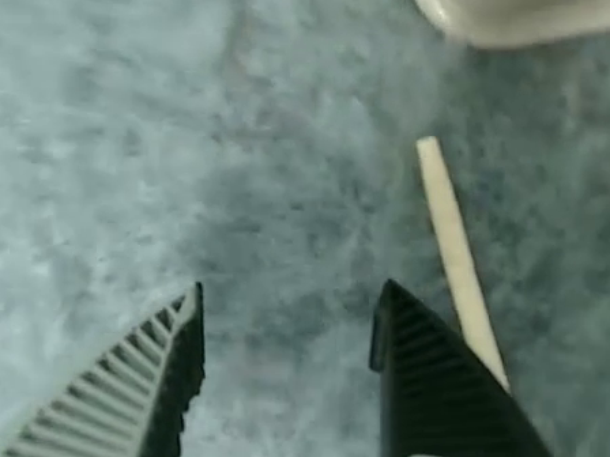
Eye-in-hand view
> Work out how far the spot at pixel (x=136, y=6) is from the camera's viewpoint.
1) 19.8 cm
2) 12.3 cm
2
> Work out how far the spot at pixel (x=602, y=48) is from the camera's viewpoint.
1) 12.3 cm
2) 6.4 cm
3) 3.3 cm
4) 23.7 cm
1
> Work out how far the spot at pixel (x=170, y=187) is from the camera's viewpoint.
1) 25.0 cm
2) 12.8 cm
2
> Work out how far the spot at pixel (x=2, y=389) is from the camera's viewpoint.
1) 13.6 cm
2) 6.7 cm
1
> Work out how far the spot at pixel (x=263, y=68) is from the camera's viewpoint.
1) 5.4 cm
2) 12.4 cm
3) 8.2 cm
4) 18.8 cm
2
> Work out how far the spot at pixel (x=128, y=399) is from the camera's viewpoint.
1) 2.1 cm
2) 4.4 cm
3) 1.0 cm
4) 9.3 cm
4
